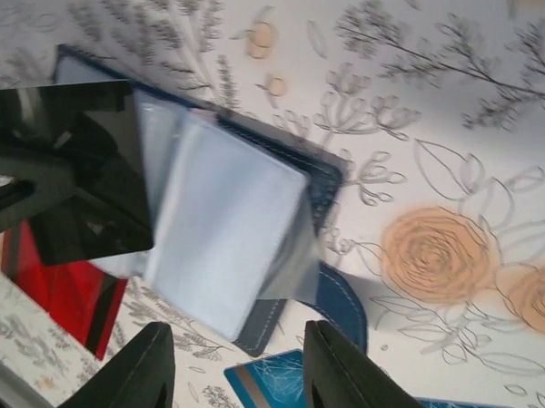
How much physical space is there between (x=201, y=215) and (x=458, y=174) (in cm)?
10.4

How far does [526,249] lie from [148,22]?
0.173 metres

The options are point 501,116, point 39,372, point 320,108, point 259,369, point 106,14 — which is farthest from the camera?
point 39,372

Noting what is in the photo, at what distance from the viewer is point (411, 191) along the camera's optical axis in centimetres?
14.8

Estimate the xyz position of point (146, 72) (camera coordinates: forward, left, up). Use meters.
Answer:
(0.176, 0.058, 0.061)

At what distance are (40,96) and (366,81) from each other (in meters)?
0.126

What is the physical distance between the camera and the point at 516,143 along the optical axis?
13.2cm

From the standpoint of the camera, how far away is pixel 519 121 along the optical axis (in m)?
0.130

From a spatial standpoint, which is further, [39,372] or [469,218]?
[39,372]

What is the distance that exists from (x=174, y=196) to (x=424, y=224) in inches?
4.19

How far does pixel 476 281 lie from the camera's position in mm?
150

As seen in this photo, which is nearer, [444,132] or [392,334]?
[444,132]

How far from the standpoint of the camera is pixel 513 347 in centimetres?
15.2

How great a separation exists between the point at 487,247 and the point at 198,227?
0.115 meters

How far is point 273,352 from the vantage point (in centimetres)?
19.6

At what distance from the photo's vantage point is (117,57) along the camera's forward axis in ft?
0.588

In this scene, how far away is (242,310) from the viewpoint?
0.185 metres

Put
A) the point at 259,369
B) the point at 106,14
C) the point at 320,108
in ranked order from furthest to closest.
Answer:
the point at 259,369 > the point at 106,14 > the point at 320,108

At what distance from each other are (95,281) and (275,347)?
0.395 ft

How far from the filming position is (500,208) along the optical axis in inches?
5.49

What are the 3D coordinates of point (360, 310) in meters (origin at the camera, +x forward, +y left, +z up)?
(0.169, -0.037, -0.045)

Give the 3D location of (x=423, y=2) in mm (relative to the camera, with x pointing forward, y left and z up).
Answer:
(129, -48, 65)

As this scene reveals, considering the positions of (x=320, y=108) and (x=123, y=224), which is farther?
(x=123, y=224)
